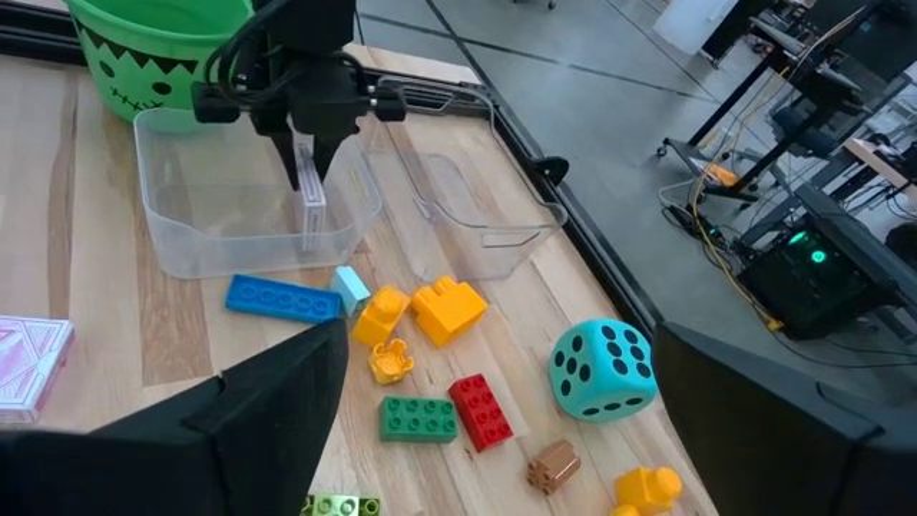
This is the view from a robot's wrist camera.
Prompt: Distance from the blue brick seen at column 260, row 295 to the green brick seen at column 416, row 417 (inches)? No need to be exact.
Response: 7 in.

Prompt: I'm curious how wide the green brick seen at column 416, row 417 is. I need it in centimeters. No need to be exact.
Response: 3 cm.

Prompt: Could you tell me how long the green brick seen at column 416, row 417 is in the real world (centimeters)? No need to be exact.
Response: 7 cm.

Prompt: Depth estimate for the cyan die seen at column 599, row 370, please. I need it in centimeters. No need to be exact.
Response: 45 cm.

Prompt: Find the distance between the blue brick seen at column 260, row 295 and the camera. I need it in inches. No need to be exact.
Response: 16 in.

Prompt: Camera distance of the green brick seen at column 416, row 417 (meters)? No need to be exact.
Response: 0.39 m.

